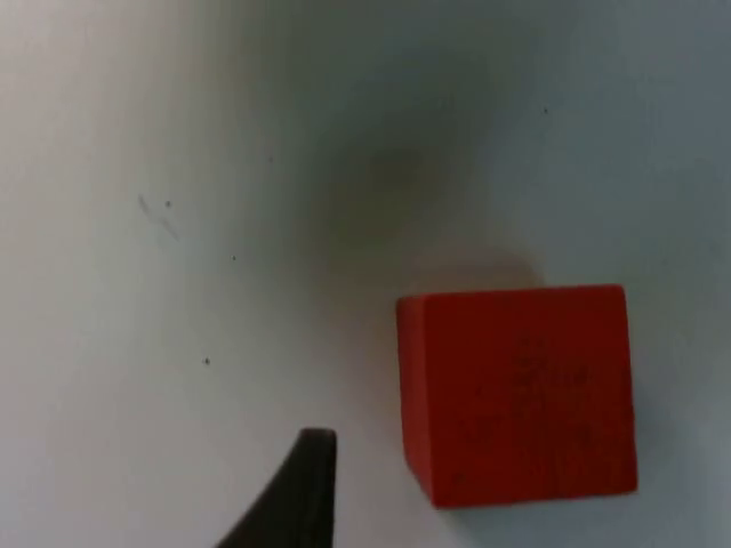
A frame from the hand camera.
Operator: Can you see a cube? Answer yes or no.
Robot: Yes
